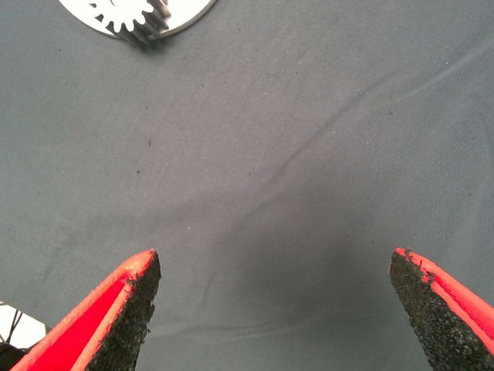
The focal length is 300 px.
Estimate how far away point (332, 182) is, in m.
0.211
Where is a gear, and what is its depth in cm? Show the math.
Pixel: (136, 21)
Edges: (102, 23), (166, 23)
Size in the image = 166 - 102 = 64 px
Actual size ≈ 3.9 cm
Depth = focal length · actual size / size in the image = 300 · 3.9 / 64 = 18.3 cm
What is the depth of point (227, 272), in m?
0.223
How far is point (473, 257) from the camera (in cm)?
21.1
